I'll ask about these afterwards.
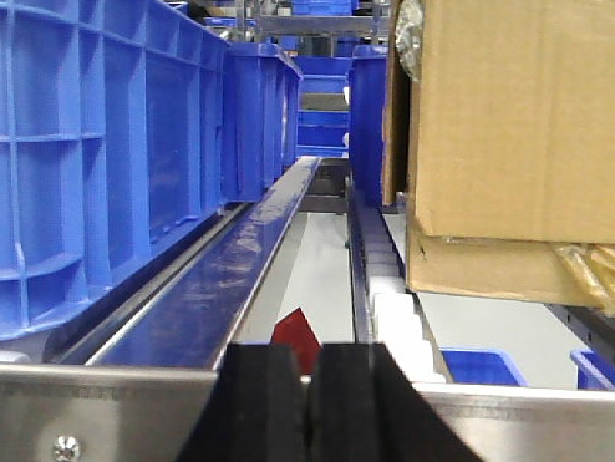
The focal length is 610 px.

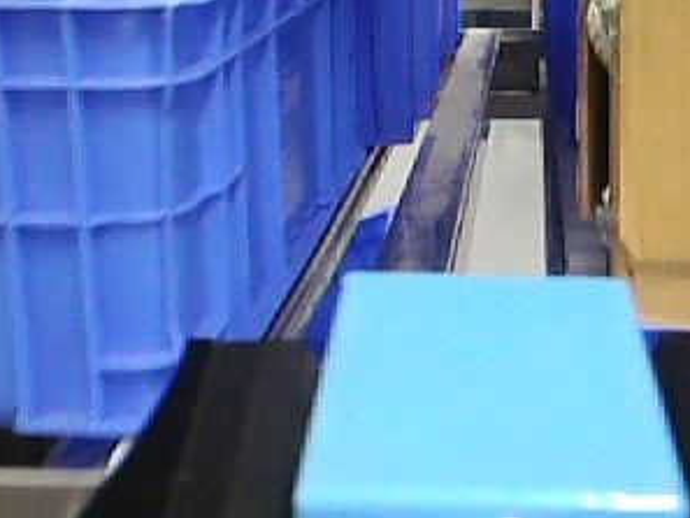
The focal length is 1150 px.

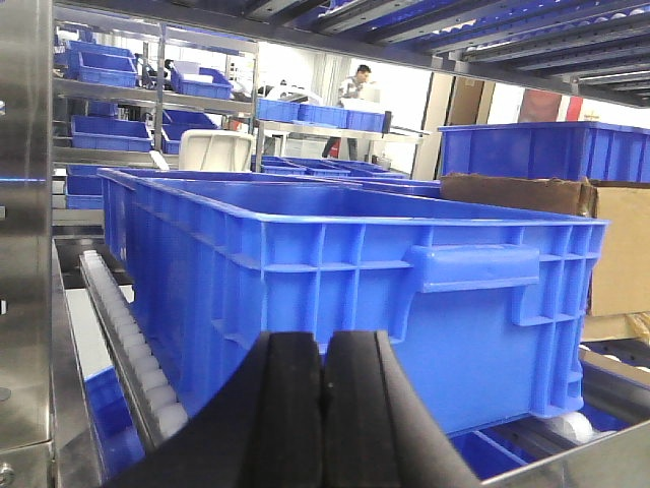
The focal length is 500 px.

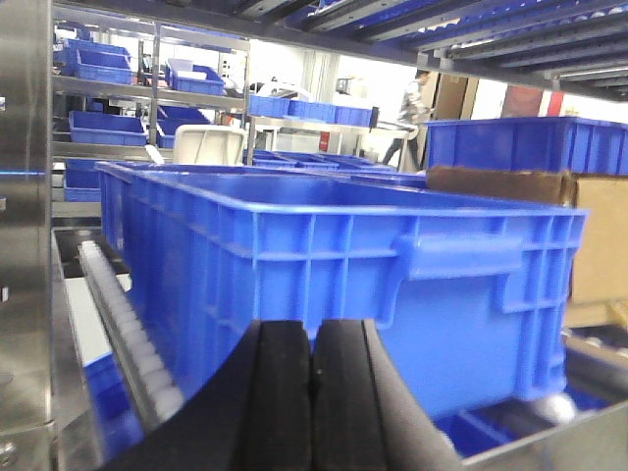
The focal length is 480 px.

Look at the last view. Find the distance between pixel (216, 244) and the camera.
321 millimeters
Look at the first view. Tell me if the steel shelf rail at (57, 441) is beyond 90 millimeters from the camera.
Yes
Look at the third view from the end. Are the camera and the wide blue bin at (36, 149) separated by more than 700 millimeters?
No
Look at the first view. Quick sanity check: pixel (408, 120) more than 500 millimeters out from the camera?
No
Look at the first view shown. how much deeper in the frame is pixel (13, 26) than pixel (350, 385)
131 millimeters
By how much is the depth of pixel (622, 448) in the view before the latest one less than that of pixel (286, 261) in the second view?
226 millimeters
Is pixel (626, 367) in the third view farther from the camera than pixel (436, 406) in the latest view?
Yes
